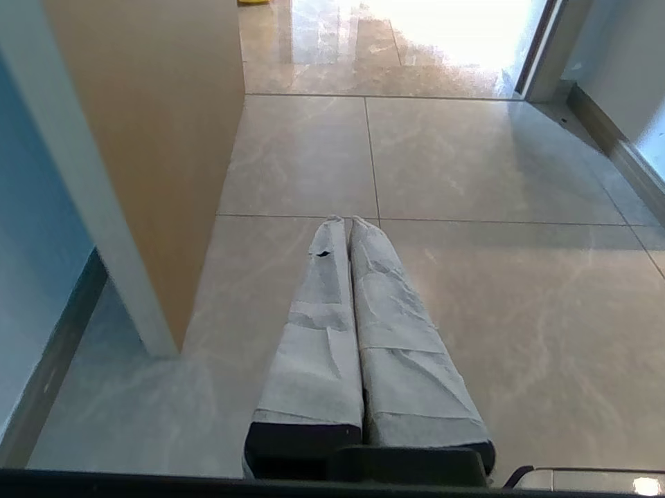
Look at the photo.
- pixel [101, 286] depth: 92.7cm
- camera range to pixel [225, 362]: 83.1cm
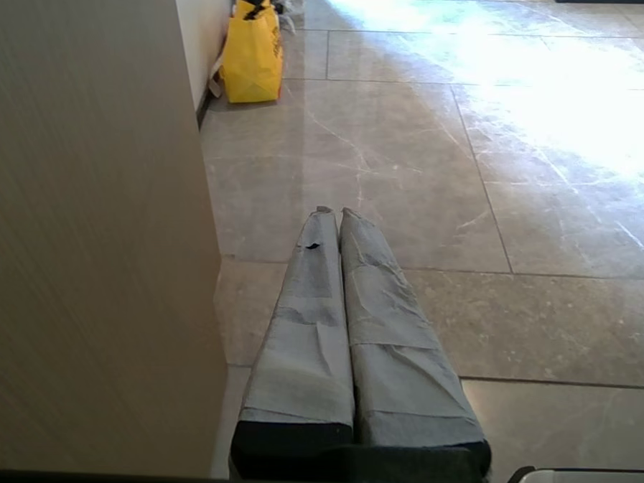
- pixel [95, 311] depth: 31.7cm
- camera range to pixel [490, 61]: 173.8cm
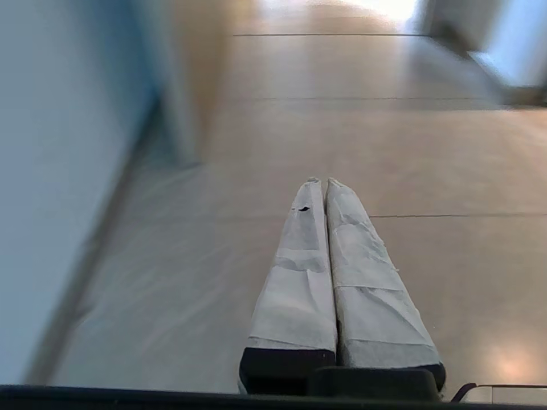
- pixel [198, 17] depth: 111.9cm
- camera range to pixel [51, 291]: 75.9cm
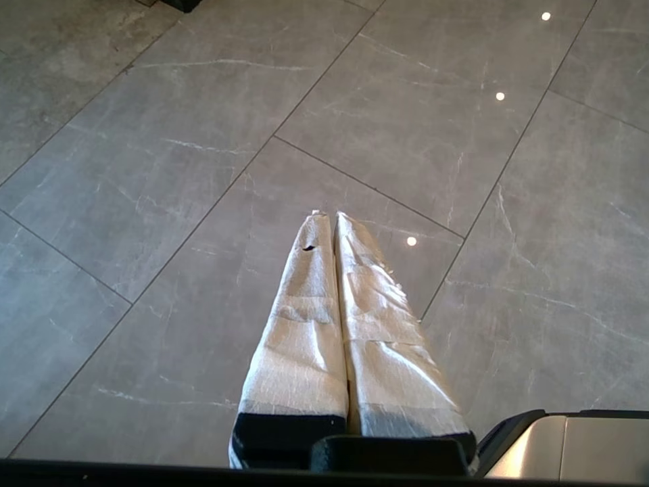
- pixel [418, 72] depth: 97.2cm
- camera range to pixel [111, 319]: 70.0cm
